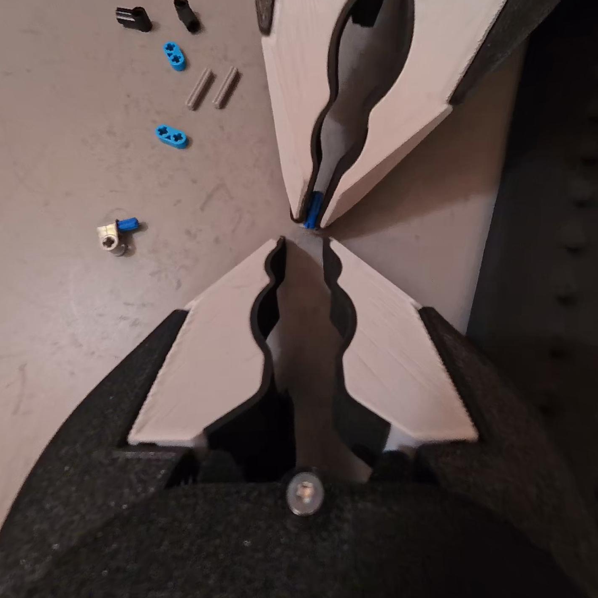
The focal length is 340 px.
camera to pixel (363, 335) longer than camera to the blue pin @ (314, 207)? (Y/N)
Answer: N
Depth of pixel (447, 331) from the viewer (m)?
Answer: 0.086
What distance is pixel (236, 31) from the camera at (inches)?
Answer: 6.8
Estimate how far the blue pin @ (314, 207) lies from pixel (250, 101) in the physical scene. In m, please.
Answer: 0.075
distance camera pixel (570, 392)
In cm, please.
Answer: 12.5
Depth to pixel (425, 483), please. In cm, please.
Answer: 6.5
